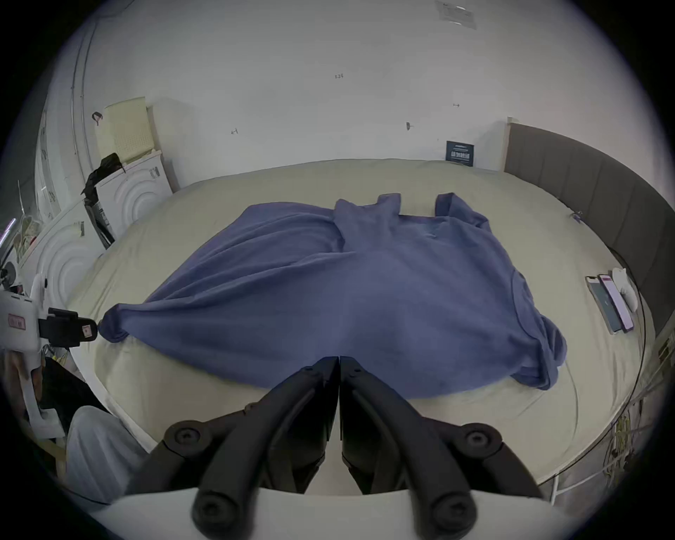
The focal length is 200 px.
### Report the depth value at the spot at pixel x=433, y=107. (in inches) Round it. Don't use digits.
twenty-eight inches

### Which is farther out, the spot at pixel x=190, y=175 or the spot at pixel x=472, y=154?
the spot at pixel x=190, y=175

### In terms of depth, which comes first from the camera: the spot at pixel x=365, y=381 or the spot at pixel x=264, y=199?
the spot at pixel x=365, y=381

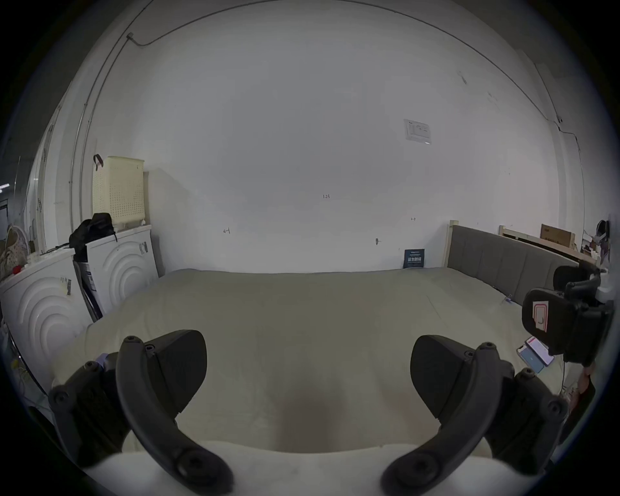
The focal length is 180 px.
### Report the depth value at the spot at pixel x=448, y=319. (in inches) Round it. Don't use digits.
twenty-one inches

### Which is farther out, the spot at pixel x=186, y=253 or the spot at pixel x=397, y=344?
the spot at pixel x=186, y=253

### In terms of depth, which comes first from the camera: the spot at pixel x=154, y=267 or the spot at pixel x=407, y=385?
the spot at pixel x=407, y=385

